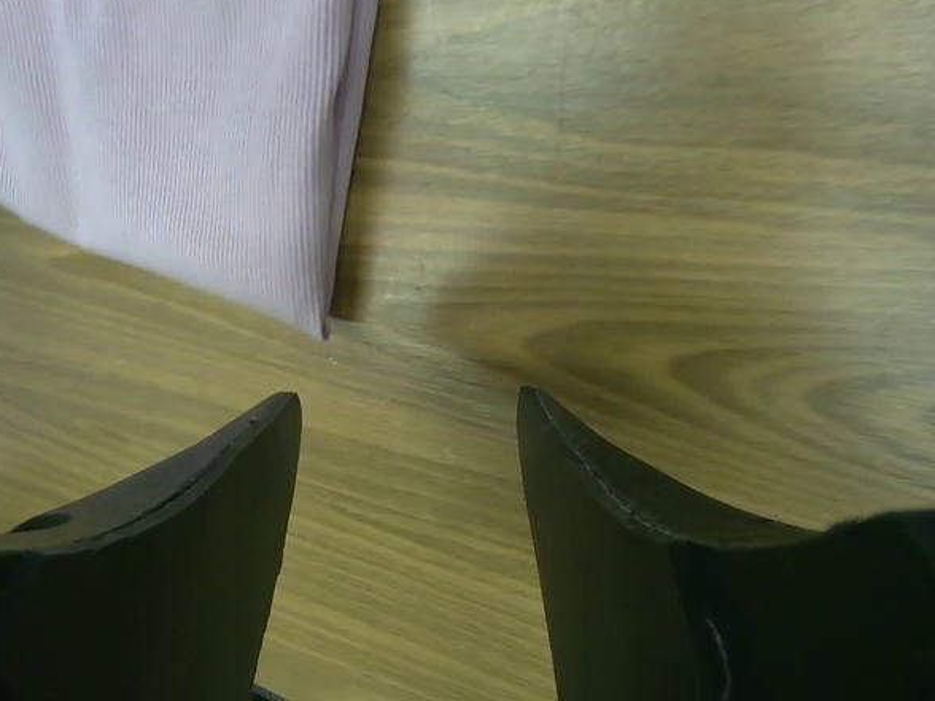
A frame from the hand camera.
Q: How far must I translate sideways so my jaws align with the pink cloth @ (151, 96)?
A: Close to 2.8 inches left.
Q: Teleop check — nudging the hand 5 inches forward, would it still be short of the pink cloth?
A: No
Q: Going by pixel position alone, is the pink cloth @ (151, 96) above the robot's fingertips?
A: Yes.
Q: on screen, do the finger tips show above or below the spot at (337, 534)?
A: In the picture, the finger tips are above the spot at (337, 534).
